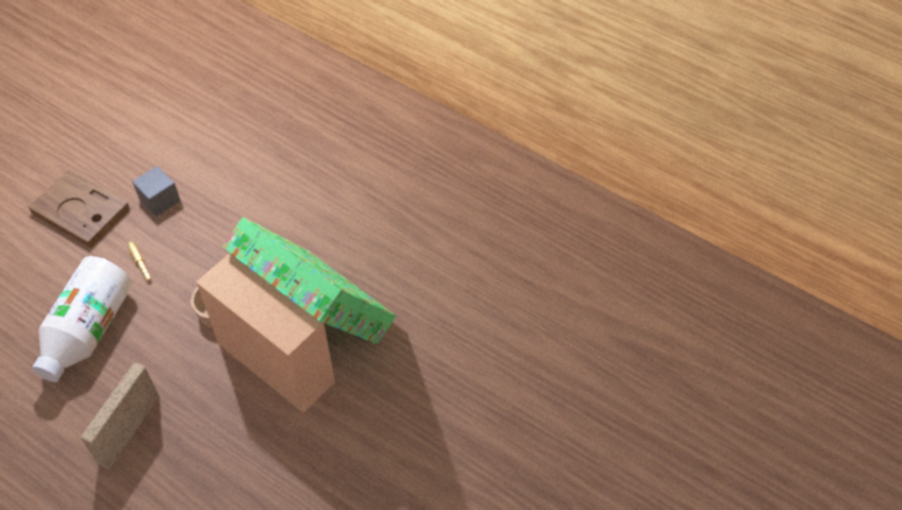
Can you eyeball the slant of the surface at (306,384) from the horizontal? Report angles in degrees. 90°
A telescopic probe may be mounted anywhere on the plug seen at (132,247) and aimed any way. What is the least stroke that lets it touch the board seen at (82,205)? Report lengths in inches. 1.5 inches
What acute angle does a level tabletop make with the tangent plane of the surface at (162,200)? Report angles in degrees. 90°
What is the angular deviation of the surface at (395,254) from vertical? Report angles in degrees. 90°
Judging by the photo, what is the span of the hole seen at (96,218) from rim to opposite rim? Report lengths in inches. 0.5 inches
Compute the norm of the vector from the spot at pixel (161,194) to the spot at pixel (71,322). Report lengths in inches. 8.2 inches
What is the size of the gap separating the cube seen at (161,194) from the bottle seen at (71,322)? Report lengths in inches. 4.3 inches
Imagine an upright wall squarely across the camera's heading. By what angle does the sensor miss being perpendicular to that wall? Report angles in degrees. 35°
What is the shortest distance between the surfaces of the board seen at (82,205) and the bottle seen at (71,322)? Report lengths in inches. 1.9 inches
